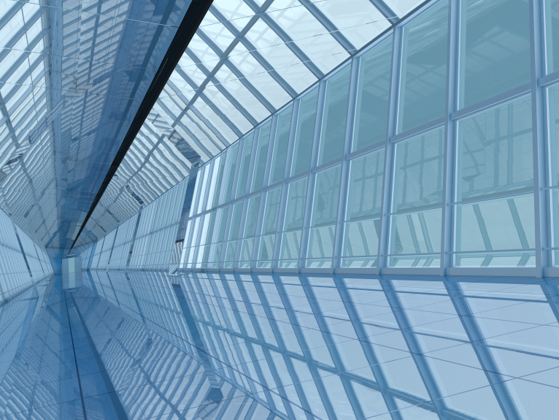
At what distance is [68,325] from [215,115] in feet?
22.9

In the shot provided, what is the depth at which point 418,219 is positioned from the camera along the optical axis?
3831 centimetres

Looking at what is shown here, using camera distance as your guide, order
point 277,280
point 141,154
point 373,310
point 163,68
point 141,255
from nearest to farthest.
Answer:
point 373,310, point 163,68, point 277,280, point 141,154, point 141,255

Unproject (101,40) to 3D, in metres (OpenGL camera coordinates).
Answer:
(-2.48, 2.29, -8.33)

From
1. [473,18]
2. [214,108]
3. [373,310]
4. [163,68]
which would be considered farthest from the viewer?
[473,18]

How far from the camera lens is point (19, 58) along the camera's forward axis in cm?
930

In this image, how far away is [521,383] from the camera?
334 cm

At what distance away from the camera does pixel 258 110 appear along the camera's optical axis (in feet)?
57.3

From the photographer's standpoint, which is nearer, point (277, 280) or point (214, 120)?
point (277, 280)

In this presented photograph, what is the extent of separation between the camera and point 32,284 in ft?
75.6

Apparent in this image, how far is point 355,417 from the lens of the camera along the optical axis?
127 inches

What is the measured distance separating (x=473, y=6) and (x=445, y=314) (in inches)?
1828

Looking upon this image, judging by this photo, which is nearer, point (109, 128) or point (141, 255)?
point (109, 128)

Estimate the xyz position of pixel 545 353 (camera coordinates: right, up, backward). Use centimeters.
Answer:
(151, -77, -386)

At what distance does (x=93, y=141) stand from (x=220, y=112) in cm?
321

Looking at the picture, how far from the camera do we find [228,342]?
6.13 metres

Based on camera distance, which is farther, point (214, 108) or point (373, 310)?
point (214, 108)

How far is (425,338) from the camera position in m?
4.86

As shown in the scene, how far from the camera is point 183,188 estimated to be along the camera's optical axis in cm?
3447

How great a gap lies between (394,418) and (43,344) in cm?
615

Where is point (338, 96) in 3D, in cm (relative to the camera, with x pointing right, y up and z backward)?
(373, 689, -3840)

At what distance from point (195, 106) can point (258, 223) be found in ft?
19.9

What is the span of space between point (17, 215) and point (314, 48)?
33824 mm
